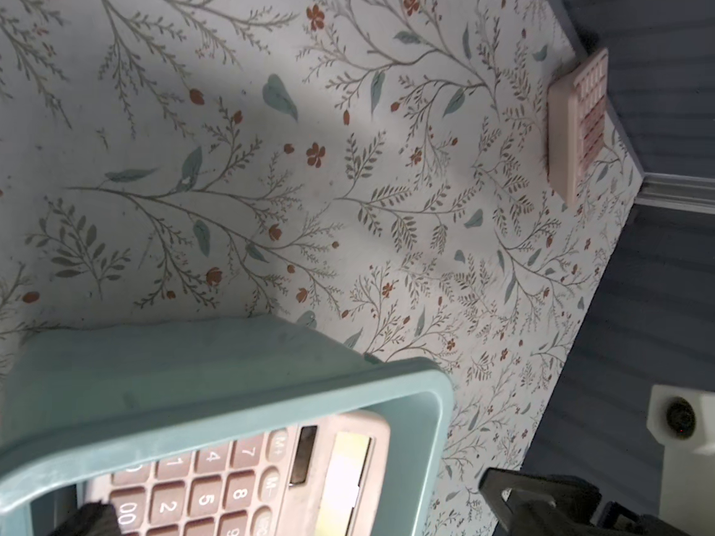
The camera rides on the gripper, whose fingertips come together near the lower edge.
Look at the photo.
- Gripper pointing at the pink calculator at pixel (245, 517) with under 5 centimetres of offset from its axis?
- No.
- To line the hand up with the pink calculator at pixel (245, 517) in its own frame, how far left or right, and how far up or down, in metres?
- Left by 0.031 metres, then down by 0.101 metres.
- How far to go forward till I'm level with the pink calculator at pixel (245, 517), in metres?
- 0.074 metres.
